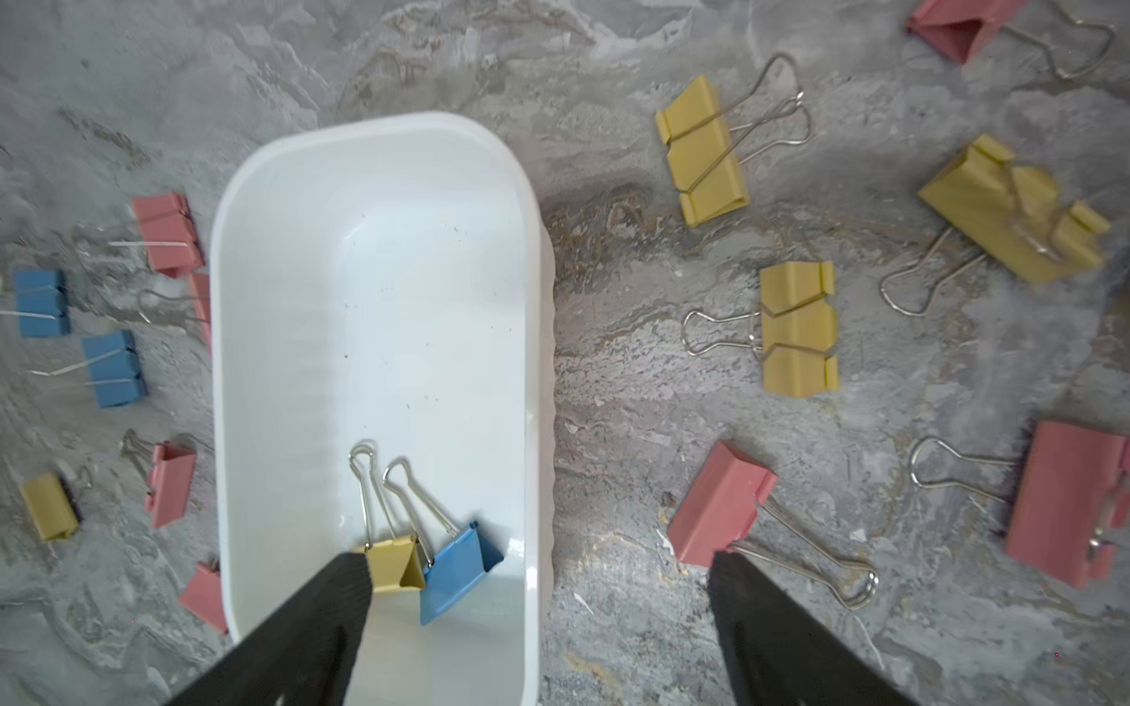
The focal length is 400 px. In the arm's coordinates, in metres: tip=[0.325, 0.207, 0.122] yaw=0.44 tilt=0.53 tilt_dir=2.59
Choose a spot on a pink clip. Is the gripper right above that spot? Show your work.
Pink clip: pixel (715, 516)
Spot straight below the gripper: (611, 451)
Offset right in the picture ≈ 0.049 m
Offset up in the picture ≈ -0.019 m
Picture right, in the arm's axes = (cos(yaw), sin(yaw)) = (cos(0.44), sin(0.44)) = (0.905, 0.426)
Picture up, in the arm's axes = (-sin(yaw), cos(yaw)) = (-0.426, 0.905)
Move = offset right × picture right + offset up × picture up = 0.049 × (0.905, 0.426) + (-0.019) × (-0.426, 0.905) = (0.052, 0.004) m
Goal = tip + move = (0.325, 0.207) + (0.052, 0.004) = (0.377, 0.211) m
Distance to move = √(0.052² + 0.004²) = 0.052 m
Lined up (within 0.02 m)? 0.052 ≥ 0.02, so no
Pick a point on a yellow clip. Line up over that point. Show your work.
Yellow clip: pixel (998, 199)
Spot straight below the gripper: (611, 451)
Offset right in the picture ≈ 0.137 m
Offset up in the picture ≈ 0.100 m
Picture right, in the arm's axes = (cos(yaw), sin(yaw)) = (cos(0.44), sin(0.44)) = (0.905, 0.426)
Picture up, in the arm's axes = (-sin(yaw), cos(yaw)) = (-0.426, 0.905)
Move = offset right × picture right + offset up × picture up = 0.137 × (0.905, 0.426) + 0.100 × (-0.426, 0.905) = (0.081, 0.149) m
Goal = tip + move = (0.325, 0.207) + (0.081, 0.149) = (0.406, 0.356) m
Distance to move = √(0.081² + 0.149²) = 0.170 m
Lined up already (within 0.02 m)? 0.170 ≥ 0.02, so no
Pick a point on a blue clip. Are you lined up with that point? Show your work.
Blue clip: pixel (468, 557)
Spot straight below the gripper: (611, 451)
Offset right in the picture ≈ -0.072 m
Offset up in the picture ≈ -0.057 m
Picture right, in the arm's axes = (cos(yaw), sin(yaw)) = (cos(0.44), sin(0.44)) = (0.905, 0.426)
Picture up, in the arm's axes = (-sin(yaw), cos(yaw)) = (-0.426, 0.905)
Move = offset right × picture right + offset up × picture up = -0.072 × (0.905, 0.426) + (-0.057) × (-0.426, 0.905) = (-0.041, -0.082) m
Goal = tip + move = (0.325, 0.207) + (-0.041, -0.082) = (0.284, 0.125) m
Distance to move = √((-0.041)² + (-0.082)²) = 0.092 m
Lined up (within 0.02 m)? 0.092 ≥ 0.02, so no
